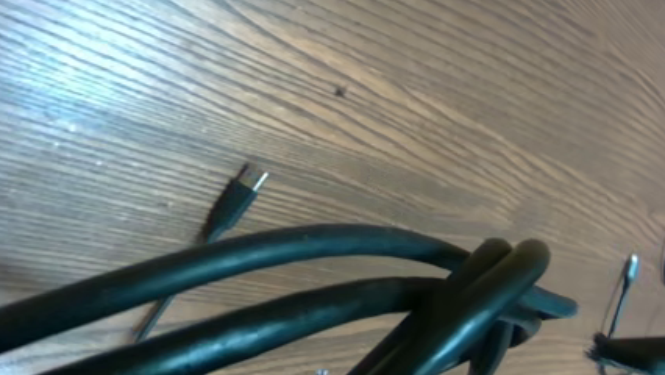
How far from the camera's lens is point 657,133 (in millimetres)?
596

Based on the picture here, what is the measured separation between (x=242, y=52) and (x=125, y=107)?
6.9 centimetres

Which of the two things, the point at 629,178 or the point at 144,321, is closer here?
the point at 144,321

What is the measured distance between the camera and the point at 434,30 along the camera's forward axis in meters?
0.359

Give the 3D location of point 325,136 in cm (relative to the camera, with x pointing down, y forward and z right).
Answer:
(-3.1, 31.6, -0.5)

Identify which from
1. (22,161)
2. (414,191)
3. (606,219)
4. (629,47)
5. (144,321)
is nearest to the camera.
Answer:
(22,161)

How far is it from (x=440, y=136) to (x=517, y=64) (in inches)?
3.95

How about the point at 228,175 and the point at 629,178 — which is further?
the point at 629,178

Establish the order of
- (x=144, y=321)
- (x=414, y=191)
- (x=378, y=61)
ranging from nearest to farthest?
(x=144, y=321) → (x=378, y=61) → (x=414, y=191)

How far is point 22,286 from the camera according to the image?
0.224 metres

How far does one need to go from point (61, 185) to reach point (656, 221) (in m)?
0.665

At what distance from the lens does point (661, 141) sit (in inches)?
23.83

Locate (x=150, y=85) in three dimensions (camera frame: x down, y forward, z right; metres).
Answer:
(-0.050, 0.248, -0.089)

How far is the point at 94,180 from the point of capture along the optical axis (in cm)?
23.8

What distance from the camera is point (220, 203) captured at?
0.916 feet

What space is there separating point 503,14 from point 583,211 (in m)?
0.234

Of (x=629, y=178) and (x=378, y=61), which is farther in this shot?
(x=629, y=178)

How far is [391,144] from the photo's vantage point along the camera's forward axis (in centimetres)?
35.1

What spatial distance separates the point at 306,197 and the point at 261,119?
57mm

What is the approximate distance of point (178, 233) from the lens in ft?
0.877

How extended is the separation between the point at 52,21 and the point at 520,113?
1.149ft

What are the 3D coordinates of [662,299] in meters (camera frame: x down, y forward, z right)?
(0.151, 0.692, 0.445)

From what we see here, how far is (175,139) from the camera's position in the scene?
0.259 metres
